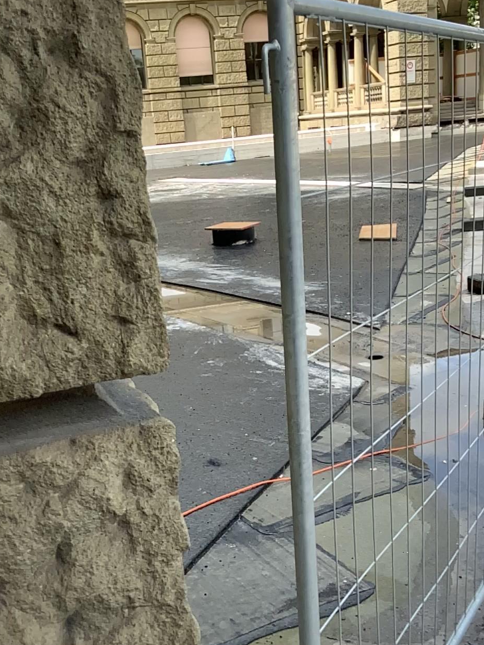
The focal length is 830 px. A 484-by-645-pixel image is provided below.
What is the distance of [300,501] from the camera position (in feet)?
5.14

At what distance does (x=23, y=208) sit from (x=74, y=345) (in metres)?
0.17

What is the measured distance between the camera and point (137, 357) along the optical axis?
1010 millimetres

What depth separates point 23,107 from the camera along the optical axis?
2.99 ft

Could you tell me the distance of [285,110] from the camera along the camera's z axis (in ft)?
4.51

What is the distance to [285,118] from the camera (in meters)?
1.37

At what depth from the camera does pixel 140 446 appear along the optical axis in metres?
1.02

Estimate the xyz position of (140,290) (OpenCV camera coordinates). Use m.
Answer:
(-0.12, -0.04, 1.00)

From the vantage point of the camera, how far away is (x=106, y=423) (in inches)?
40.3

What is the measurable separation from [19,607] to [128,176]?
545 mm

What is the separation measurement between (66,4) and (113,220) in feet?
0.76

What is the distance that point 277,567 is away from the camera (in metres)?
3.37

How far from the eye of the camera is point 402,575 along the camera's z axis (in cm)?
317

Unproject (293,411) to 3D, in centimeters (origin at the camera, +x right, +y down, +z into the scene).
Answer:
(9, 16, 149)

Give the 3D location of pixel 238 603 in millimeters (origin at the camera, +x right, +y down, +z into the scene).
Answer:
(-13, 1067, 3117)

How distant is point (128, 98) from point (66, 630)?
2.17 ft
